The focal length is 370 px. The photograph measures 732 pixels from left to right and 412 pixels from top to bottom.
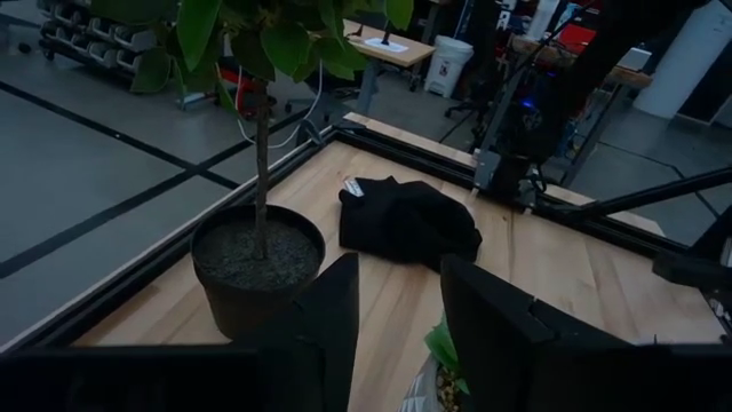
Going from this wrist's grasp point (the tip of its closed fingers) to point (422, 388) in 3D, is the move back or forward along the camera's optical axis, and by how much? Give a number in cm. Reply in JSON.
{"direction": "forward", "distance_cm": 12.8}

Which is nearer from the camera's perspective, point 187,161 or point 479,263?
point 479,263

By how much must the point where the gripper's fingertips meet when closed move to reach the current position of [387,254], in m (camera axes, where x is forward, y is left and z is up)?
(0.408, -0.015, -0.043)

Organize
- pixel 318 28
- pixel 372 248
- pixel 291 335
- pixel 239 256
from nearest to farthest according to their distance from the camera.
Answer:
pixel 291 335 → pixel 318 28 → pixel 239 256 → pixel 372 248

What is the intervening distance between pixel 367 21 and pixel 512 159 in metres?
2.542

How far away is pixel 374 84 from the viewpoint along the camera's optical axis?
2734 mm

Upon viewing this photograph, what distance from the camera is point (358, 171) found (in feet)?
2.357

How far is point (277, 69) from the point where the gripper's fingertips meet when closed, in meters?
0.131

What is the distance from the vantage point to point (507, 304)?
71mm

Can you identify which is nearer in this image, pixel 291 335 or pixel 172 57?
pixel 291 335

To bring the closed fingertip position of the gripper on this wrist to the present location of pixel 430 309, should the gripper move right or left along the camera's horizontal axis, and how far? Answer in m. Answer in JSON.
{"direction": "right", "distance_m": 0.066}

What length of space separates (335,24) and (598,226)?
0.712m

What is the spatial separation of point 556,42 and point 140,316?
2594 mm

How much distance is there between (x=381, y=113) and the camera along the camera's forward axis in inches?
138.07

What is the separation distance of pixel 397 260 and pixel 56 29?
365.1cm

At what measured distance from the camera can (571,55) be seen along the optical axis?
2125 mm

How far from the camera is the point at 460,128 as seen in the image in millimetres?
3635

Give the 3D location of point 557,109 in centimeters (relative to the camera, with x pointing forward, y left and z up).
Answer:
(59.4, -30.4, 16.2)

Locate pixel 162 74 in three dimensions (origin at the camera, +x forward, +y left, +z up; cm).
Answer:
(21.1, 11.8, 7.7)

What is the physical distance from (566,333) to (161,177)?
2316 millimetres

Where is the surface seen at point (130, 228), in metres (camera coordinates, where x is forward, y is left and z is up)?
(1.685, 1.091, -0.084)

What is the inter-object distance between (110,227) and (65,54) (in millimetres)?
2092

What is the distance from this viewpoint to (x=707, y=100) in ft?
16.105

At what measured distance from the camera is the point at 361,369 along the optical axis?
37.0cm

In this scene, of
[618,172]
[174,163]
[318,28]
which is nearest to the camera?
[318,28]

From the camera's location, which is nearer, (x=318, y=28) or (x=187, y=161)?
(x=318, y=28)

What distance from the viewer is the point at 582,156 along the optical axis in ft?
7.707
